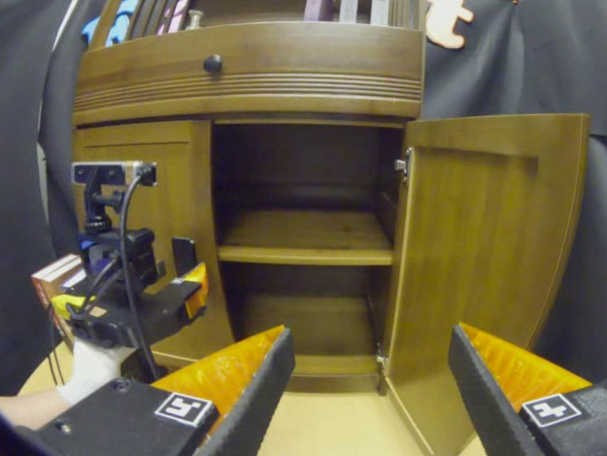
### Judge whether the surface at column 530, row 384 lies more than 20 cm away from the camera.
no

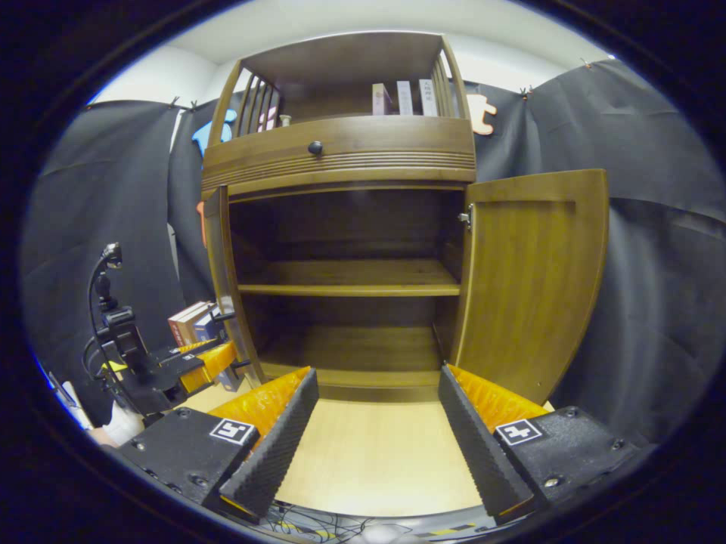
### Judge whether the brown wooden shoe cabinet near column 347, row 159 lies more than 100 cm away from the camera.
no

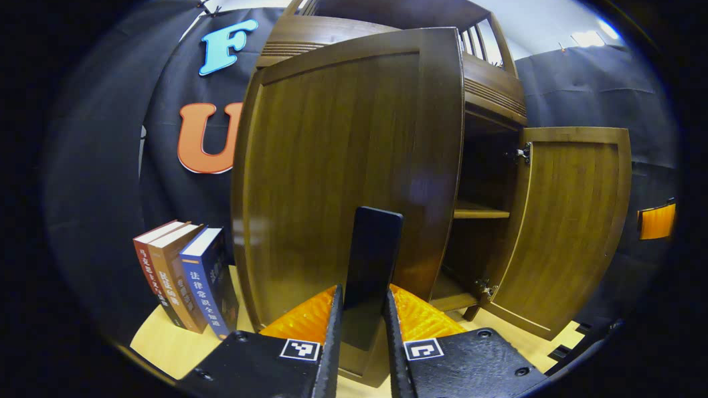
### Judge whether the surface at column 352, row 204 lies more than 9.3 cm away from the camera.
yes

